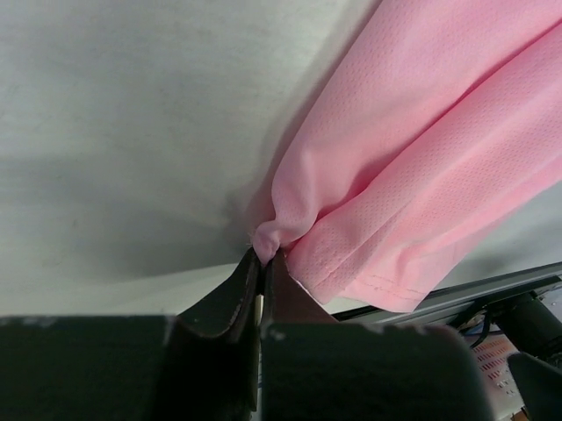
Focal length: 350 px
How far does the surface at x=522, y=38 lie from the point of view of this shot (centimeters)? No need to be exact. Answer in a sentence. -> The surface at x=522, y=38 has a depth from the camera of 11 centimeters.
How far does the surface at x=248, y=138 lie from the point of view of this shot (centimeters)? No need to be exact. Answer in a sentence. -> The surface at x=248, y=138 has a depth from the camera of 10 centimeters.
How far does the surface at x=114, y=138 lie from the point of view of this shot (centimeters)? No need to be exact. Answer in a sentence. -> The surface at x=114, y=138 has a depth from the camera of 9 centimeters.
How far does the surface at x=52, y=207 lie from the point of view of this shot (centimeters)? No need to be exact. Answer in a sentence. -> The surface at x=52, y=207 has a depth from the camera of 10 centimeters.
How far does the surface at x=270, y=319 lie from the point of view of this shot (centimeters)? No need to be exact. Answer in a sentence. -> The surface at x=270, y=319 has a depth from the camera of 7 centimeters.
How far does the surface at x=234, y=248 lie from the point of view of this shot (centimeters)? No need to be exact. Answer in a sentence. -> The surface at x=234, y=248 has a depth from the camera of 14 centimeters.
